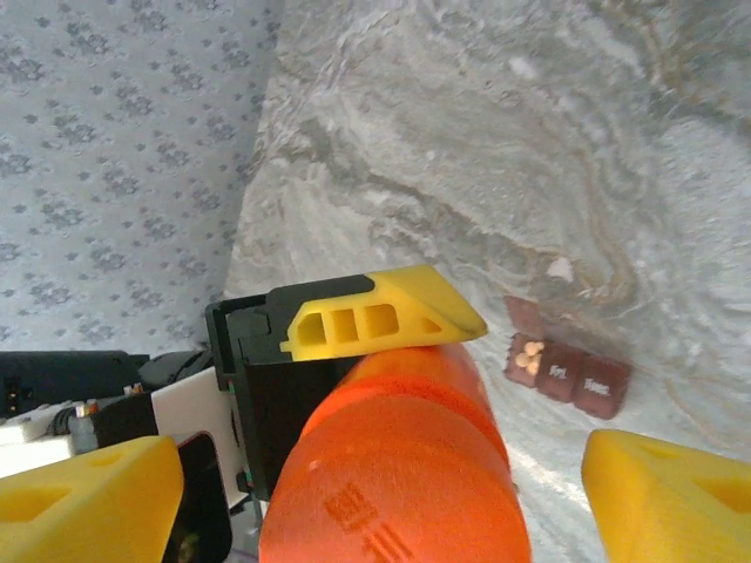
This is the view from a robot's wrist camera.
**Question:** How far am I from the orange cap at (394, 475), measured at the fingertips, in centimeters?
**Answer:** 1.5 cm

